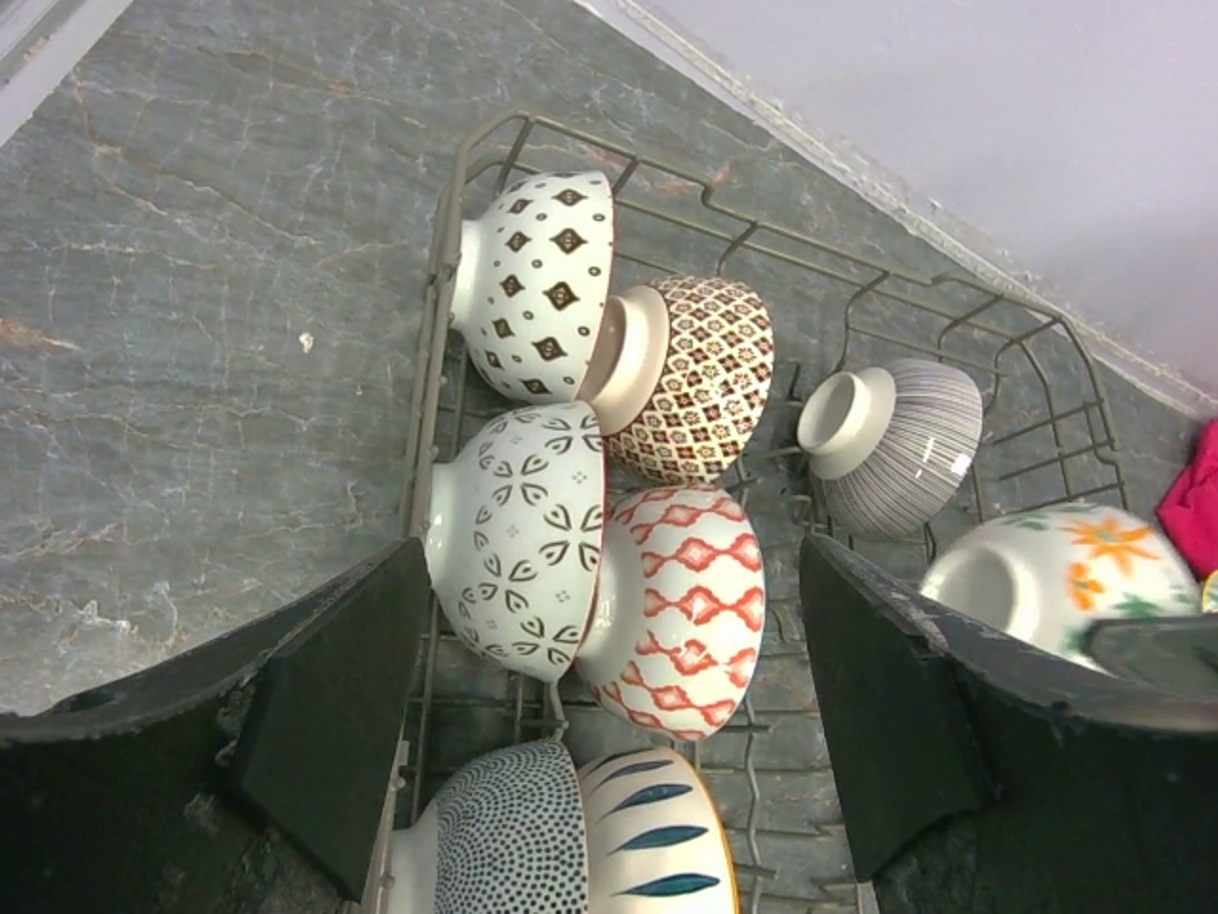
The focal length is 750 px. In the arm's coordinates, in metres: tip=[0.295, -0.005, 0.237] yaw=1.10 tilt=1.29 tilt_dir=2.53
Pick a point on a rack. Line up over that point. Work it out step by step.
Rack: at (844, 309)
Going straight down, the gripper lands at: (395, 662)
Offset right in the image: about 0.295 m
Offset up in the image: about 0.262 m
Image right, in the arm's axes = (cos(yaw), sin(yaw)) = (cos(1.10), sin(1.10)) = (0.454, 0.891)
Image up, in the arm's axes = (-sin(yaw), cos(yaw)) = (-0.891, 0.454)
Move = offset right * image right + offset up * image up = 0.295 * (0.454, 0.891) + 0.262 * (-0.891, 0.454) = (-0.100, 0.382) m
Goal = tip + move = (0.295, -0.005) + (-0.100, 0.382) = (0.195, 0.377) m
Length of the move = sqrt((-0.100)^2 + 0.382^2) = 0.395 m
Already lined up (within 0.02 m)? 0.395 >= 0.02, so no
